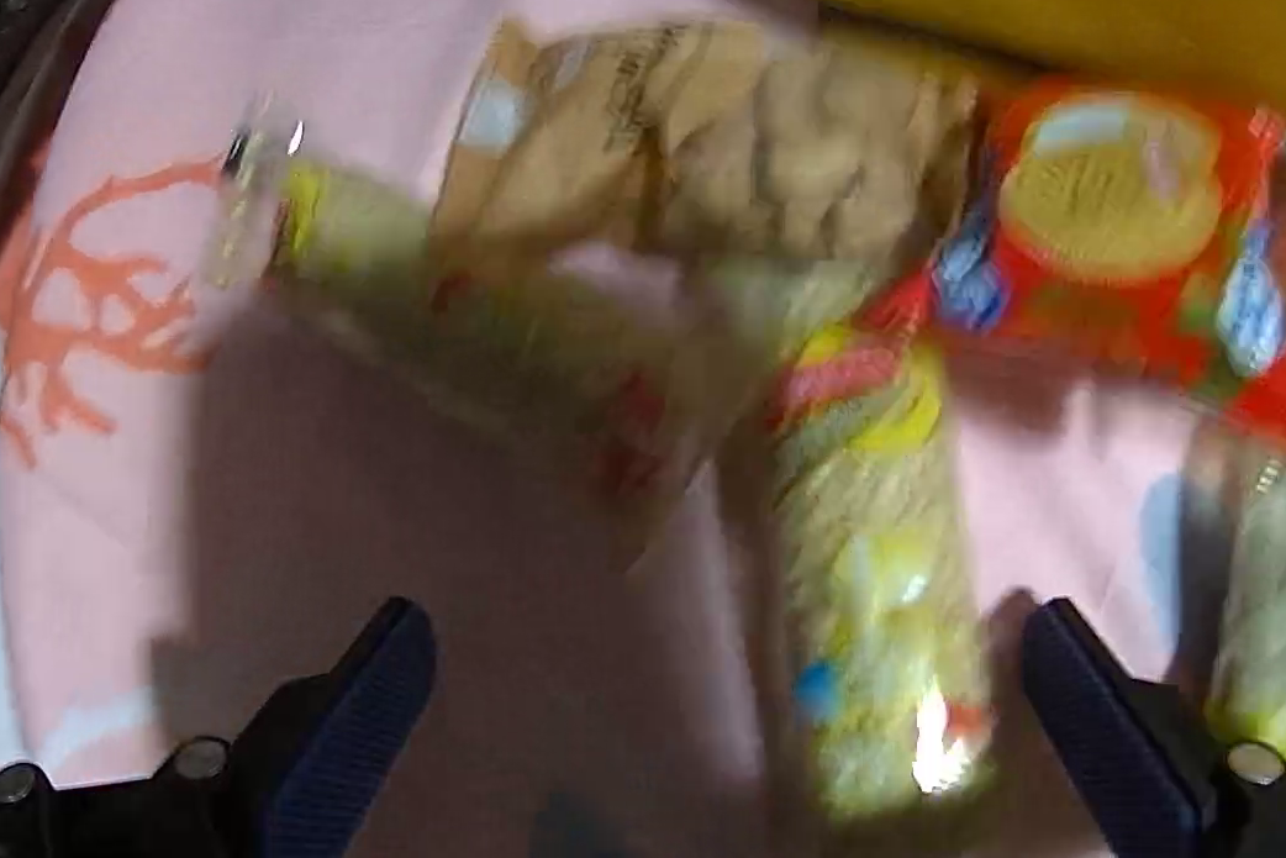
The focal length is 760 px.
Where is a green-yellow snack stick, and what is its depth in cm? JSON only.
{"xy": [878, 595], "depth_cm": 9.5}
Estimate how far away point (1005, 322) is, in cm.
9.3
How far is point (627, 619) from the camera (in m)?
0.119
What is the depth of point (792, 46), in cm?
12.5
